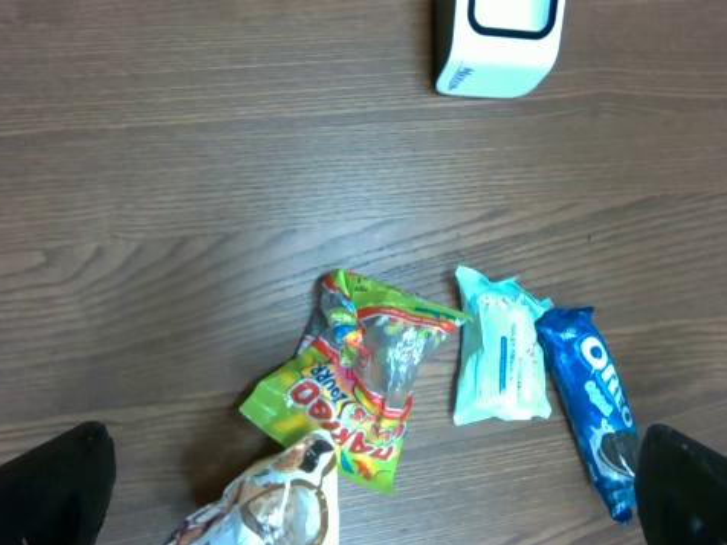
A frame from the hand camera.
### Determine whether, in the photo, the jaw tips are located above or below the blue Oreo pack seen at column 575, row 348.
below

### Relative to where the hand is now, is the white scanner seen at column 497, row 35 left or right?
right

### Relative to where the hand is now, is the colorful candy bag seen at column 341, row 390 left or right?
left

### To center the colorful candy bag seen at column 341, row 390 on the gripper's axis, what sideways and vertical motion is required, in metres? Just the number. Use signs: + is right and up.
[-0.021, -0.165]

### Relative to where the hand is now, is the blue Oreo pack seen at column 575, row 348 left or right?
right

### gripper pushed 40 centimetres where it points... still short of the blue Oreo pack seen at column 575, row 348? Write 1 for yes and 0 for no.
0

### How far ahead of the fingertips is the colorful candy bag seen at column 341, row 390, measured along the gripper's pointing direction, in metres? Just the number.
0.222

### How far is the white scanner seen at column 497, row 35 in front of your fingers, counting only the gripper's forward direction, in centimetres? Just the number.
34.5

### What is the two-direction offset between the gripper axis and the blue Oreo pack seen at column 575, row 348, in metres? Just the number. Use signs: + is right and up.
[0.168, -0.159]

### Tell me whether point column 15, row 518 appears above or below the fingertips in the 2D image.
below

